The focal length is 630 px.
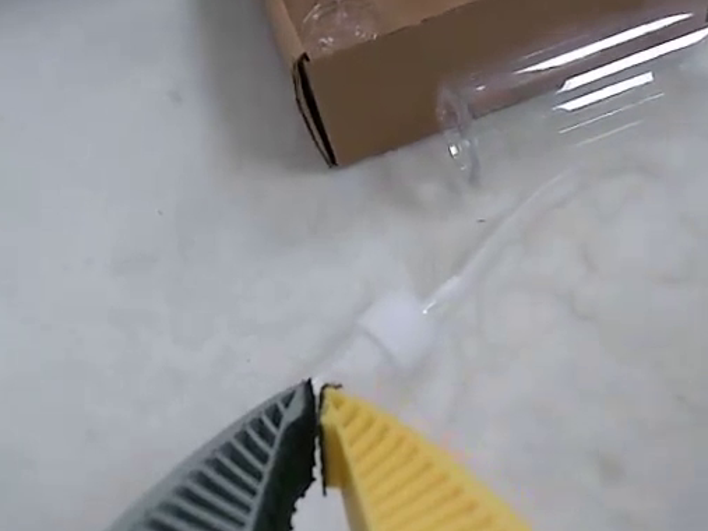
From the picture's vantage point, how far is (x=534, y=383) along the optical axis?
18.6cm

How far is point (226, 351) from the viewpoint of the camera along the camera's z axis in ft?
0.690

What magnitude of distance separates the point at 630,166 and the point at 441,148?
0.216 feet

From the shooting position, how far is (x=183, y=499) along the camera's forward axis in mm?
96

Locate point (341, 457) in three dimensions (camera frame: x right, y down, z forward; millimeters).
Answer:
(-2, 35, 114)

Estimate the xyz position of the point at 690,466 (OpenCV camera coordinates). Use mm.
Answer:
(89, 53, 167)

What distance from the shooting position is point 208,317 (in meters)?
0.220

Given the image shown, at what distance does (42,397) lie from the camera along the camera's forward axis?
214 mm

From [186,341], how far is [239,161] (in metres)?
0.081

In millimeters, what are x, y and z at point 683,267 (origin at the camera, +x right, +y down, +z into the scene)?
(102, 1, 195)

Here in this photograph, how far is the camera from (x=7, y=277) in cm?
24.9

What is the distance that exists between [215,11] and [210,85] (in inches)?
1.93

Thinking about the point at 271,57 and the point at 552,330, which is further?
the point at 271,57

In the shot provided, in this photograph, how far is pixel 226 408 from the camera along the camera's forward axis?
198 mm

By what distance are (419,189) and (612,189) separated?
0.065 metres

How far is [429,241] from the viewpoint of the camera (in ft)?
0.718

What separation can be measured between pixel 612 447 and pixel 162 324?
0.150 meters

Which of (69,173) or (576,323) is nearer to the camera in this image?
(576,323)

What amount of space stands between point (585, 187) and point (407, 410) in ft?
0.322

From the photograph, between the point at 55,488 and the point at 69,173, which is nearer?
the point at 55,488

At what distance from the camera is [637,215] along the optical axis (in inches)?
8.15
